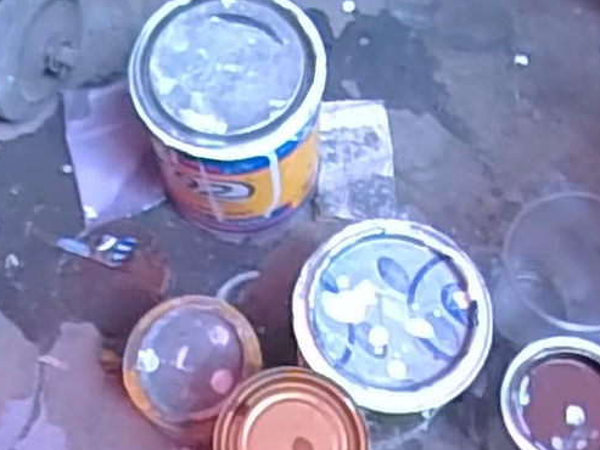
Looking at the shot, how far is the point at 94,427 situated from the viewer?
0.565 meters

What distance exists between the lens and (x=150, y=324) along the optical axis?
1.703 feet

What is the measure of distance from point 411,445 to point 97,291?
221 millimetres

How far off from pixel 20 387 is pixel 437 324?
10.55 inches

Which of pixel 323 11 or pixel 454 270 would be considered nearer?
pixel 454 270

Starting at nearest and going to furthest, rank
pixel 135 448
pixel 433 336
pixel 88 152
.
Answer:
pixel 433 336
pixel 135 448
pixel 88 152

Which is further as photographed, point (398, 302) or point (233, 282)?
point (233, 282)

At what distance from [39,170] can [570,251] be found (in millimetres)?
359

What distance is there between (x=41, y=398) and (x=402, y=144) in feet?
0.962

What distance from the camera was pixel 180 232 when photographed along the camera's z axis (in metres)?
0.614

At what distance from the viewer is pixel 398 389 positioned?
471mm

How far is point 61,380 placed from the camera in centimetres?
57.6

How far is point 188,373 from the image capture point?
51.5 cm

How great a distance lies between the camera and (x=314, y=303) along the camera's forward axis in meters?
0.481

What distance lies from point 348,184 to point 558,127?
154mm

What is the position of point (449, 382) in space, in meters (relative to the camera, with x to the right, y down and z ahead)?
(0.075, 0.080, 0.474)

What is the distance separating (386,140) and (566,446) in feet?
0.767

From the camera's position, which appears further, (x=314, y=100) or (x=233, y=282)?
(x=233, y=282)

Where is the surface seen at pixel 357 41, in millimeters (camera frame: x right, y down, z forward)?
(41, -133, 670)

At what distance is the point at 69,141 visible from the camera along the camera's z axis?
2.057 ft

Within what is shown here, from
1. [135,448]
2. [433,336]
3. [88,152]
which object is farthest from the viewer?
[88,152]

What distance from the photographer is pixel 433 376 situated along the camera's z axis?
47.3 centimetres

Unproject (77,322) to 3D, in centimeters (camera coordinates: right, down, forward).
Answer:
(-14.4, 6.4, 58.9)
